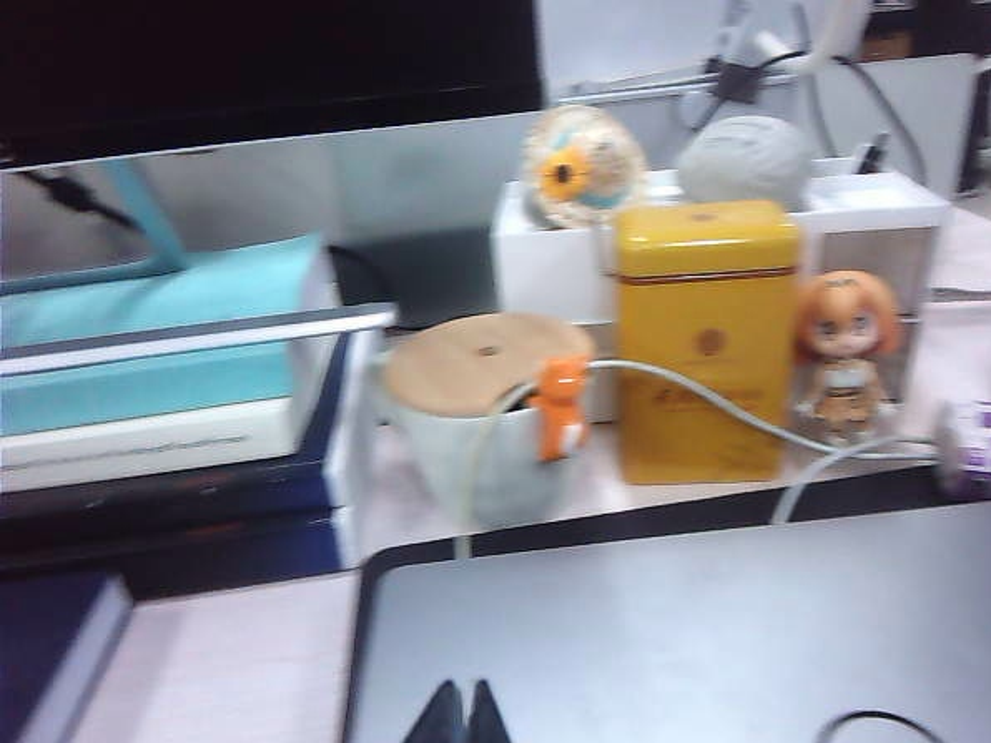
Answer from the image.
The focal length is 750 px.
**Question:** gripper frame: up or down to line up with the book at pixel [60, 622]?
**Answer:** For pointing at the book at pixel [60, 622], the required vertical shift in the gripper's own frame is down.

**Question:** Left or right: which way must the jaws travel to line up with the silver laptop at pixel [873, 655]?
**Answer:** The silver laptop at pixel [873, 655]? right.

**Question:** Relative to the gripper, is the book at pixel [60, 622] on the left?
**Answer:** yes

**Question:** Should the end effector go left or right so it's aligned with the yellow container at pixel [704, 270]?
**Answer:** Looks like right.

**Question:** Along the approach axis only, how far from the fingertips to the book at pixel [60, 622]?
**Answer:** Around 14.7 cm forward.

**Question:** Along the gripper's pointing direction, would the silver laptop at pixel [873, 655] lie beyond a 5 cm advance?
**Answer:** yes

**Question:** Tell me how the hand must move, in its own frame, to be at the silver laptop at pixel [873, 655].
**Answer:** It's 11.8 cm right, 12.5 cm down and 11.2 cm forward.

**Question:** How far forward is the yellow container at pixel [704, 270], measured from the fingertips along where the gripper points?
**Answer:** About 25.8 cm, forward only.

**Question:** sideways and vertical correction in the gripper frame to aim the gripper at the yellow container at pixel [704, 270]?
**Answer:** Shift 7.6 cm right and 4.7 cm down.

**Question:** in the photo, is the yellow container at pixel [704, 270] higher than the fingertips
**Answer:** Yes.

